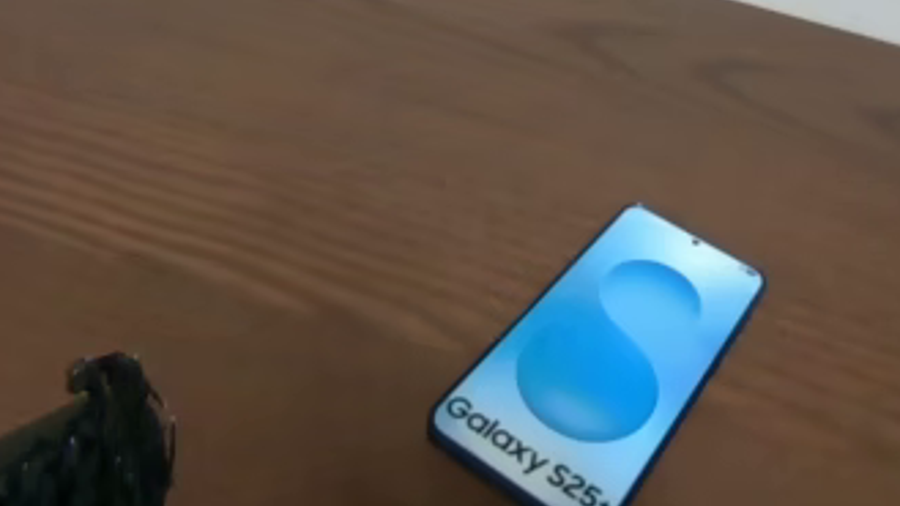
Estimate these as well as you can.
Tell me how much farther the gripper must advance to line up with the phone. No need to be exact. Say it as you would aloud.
Eighteen centimetres.
